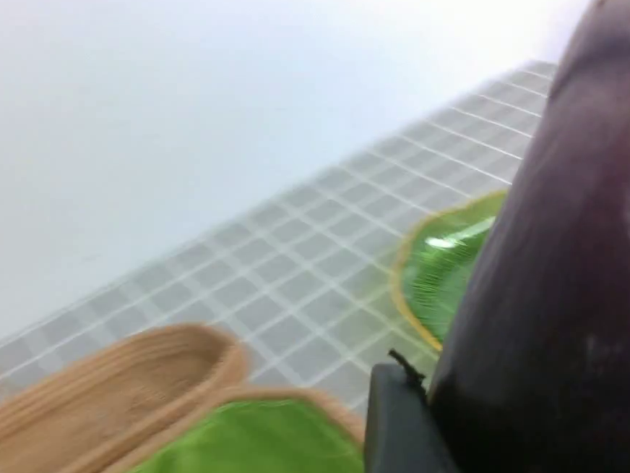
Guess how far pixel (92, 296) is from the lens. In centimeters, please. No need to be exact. 64
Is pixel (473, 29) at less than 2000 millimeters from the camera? Yes
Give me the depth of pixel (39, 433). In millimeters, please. 476
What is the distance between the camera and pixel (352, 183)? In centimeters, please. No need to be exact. 77
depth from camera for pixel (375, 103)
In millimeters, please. 801
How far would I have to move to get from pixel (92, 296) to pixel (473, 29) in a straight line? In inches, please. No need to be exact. 23
